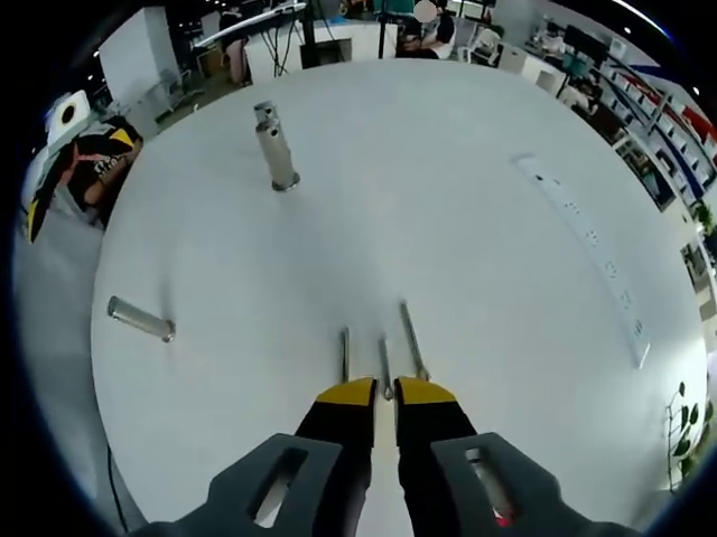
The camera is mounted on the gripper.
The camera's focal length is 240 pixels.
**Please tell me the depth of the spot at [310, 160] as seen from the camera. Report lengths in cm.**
20.9cm from the camera.

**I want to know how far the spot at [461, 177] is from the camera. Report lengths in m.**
Depth: 0.204m.

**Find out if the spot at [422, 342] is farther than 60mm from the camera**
yes

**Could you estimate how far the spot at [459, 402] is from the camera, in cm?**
Maybe 12.3cm.

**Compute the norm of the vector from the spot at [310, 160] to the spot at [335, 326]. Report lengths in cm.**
About 16.3cm apart.

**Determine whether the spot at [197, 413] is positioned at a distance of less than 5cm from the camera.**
no

